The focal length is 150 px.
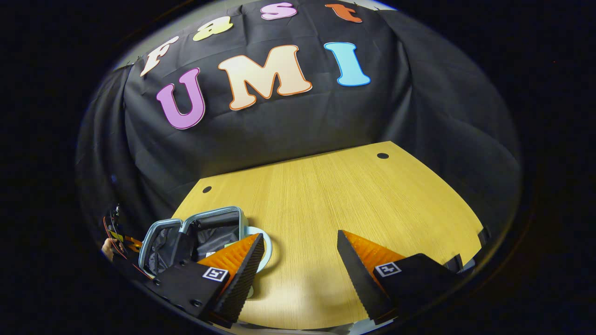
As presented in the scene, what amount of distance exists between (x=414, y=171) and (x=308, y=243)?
502mm

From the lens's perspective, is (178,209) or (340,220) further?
(178,209)

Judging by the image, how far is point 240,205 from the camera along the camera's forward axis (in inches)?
20.20

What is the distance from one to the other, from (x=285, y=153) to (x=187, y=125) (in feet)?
1.720

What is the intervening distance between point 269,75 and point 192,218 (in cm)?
68.8

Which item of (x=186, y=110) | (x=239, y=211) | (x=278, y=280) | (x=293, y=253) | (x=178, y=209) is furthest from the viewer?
(x=178, y=209)

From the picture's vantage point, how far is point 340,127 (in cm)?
65.3

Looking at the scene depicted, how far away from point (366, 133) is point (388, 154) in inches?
6.67

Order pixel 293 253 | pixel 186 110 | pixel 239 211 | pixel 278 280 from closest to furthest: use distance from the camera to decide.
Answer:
pixel 278 280, pixel 293 253, pixel 239 211, pixel 186 110

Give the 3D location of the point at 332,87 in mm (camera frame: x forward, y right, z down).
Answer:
(546, 155, -431)

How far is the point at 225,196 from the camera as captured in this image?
0.584 meters

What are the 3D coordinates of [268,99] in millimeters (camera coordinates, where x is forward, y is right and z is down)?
(555, -124, -355)

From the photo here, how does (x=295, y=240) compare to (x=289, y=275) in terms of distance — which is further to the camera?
(x=295, y=240)

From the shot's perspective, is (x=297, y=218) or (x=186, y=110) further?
(x=186, y=110)

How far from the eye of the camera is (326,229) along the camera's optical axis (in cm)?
36.8

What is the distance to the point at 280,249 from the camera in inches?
13.28

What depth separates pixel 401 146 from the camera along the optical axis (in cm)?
74.4

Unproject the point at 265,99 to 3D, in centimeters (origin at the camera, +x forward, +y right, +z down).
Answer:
(55.3, -13.6, -35.5)

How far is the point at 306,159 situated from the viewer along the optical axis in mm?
711

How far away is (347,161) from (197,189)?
0.792m

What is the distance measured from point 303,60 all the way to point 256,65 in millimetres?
206

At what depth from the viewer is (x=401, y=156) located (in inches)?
22.63

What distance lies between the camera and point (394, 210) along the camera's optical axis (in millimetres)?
356
